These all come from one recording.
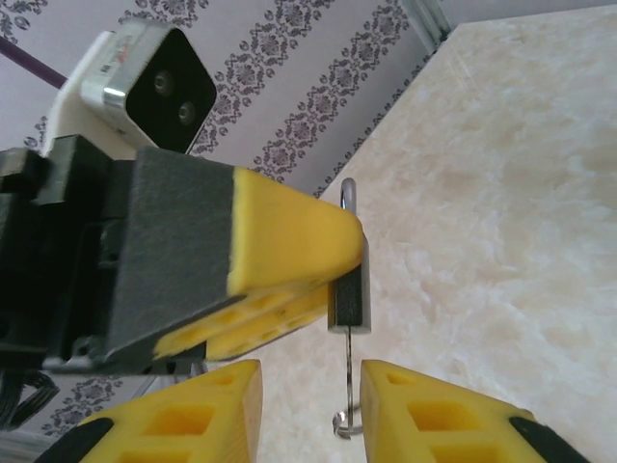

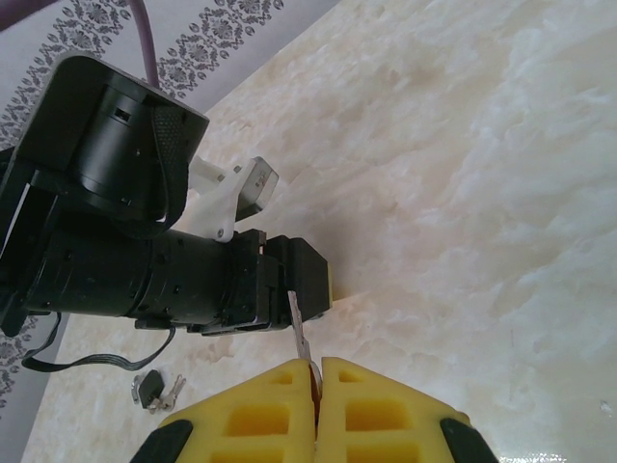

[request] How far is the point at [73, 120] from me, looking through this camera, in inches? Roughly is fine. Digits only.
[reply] 6
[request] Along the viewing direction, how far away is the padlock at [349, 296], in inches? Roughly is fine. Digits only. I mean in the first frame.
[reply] 4
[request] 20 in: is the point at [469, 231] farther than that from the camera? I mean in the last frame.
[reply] No.
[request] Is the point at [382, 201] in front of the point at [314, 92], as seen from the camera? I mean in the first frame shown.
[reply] Yes.
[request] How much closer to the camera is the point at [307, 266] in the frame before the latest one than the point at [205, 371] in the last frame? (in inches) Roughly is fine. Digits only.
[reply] 11
